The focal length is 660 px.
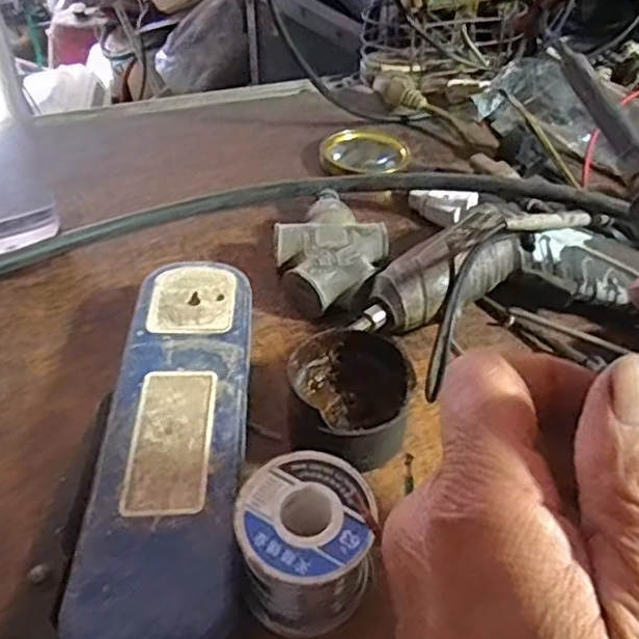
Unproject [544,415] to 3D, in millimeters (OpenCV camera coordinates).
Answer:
(62, 26, 183)

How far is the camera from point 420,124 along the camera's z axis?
546 millimetres

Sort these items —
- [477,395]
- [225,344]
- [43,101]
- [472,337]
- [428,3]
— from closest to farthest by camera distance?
[477,395] → [225,344] → [472,337] → [428,3] → [43,101]

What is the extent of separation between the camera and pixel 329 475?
10.19 inches

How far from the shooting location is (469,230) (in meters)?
0.379

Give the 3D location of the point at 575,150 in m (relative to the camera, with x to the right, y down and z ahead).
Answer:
(0.205, -0.135, 0.518)

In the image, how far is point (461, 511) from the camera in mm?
150

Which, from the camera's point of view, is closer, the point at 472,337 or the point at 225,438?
the point at 225,438

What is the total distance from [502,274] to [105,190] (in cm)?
28.6

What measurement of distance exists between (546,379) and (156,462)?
168 millimetres

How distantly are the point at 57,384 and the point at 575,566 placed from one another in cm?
28.1

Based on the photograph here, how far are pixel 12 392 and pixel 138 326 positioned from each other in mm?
74

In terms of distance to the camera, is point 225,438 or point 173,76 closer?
point 225,438

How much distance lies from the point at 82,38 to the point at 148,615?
7.620 feet

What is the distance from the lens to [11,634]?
0.829 feet

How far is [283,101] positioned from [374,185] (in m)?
0.194

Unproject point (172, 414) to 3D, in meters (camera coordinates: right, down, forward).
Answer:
(-0.065, 0.042, 0.297)

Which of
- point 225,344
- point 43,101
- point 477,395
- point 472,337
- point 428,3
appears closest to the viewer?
point 477,395

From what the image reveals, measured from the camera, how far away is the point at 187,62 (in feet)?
5.725

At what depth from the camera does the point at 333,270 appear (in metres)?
0.372

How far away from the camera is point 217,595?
24.4 cm

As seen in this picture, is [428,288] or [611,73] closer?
[428,288]

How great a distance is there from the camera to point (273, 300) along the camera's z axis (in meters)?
0.394
